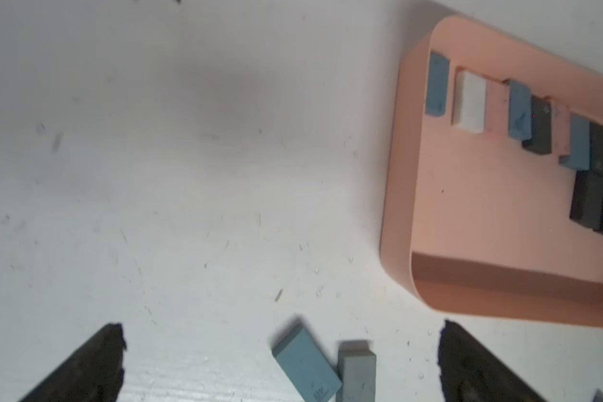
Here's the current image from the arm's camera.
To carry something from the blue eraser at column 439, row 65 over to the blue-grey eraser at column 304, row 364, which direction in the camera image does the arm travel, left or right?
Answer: left
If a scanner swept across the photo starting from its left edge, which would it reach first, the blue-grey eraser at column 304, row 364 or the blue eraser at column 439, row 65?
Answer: the blue-grey eraser
